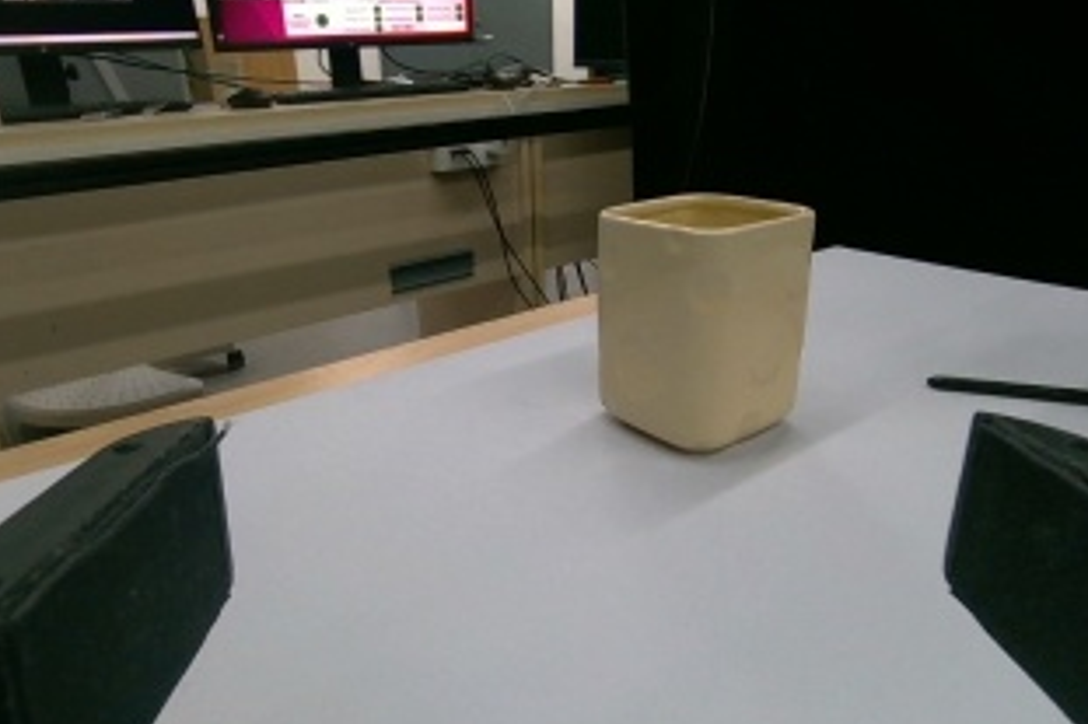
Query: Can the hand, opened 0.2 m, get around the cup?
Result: yes
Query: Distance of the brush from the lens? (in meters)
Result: 0.402 m
